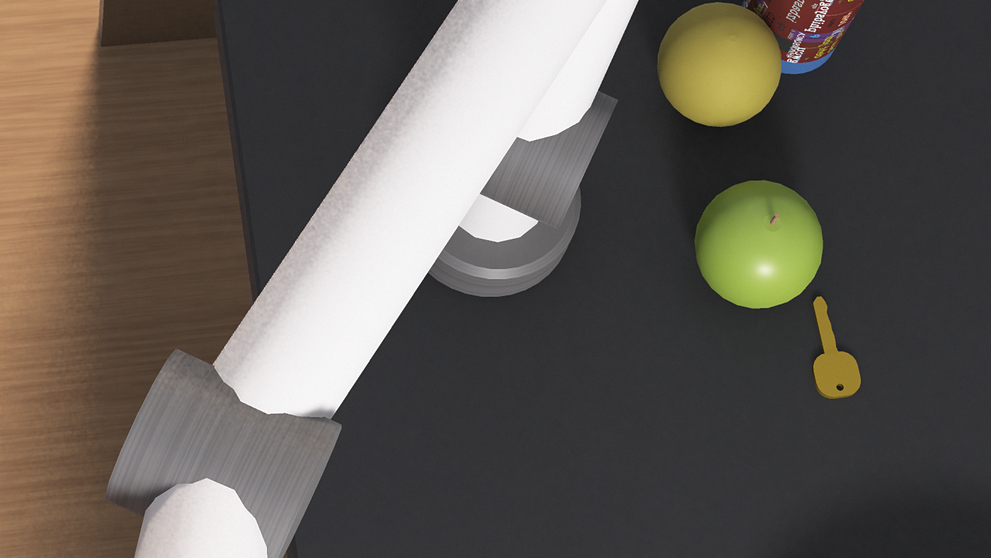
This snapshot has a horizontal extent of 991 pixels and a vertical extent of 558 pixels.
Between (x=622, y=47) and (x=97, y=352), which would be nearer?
(x=622, y=47)

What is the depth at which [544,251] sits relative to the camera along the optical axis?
1554 millimetres

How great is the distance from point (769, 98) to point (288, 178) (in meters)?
0.260

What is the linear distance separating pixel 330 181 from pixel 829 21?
0.911ft

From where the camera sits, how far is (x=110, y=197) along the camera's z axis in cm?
236.1

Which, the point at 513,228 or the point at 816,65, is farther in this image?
the point at 816,65

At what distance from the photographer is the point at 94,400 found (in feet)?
7.552

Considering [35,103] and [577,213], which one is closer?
[577,213]

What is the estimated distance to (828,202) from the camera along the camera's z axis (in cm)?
162.7

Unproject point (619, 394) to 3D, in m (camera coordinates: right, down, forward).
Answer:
(0.065, 0.061, 1.570)

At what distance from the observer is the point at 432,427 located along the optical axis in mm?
1549

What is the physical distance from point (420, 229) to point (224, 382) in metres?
0.105

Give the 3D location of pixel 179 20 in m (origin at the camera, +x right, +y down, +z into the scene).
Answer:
(-0.251, -0.206, 2.380)

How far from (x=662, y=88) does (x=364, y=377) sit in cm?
22.7

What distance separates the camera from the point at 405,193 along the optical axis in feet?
4.145

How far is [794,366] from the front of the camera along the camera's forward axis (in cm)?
159.0

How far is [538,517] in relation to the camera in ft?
5.054

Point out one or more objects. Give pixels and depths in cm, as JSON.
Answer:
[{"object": "key", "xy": [832, 360], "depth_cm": 159.1}]
